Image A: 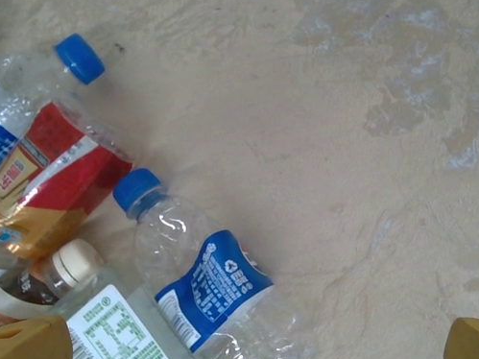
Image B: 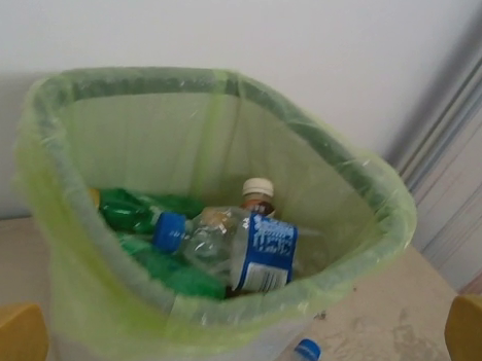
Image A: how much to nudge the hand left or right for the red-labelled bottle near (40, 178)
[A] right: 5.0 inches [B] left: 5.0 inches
B
